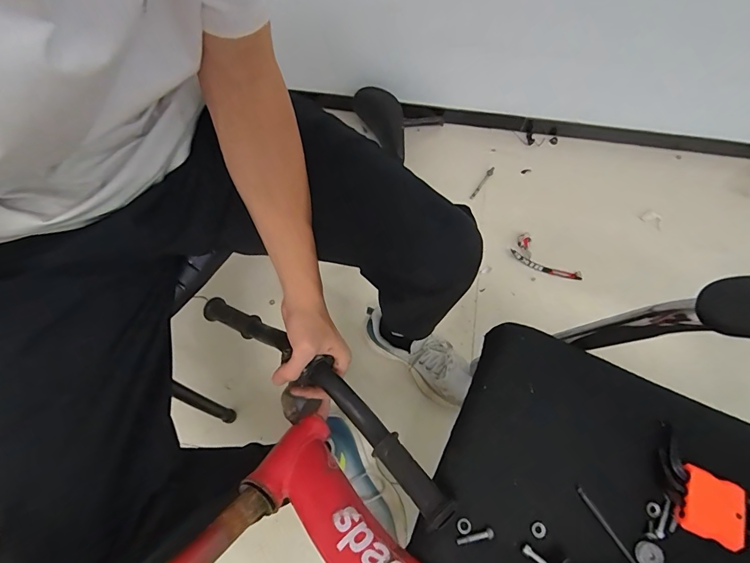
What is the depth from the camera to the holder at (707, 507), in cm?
35.7
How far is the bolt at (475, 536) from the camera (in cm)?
36.1
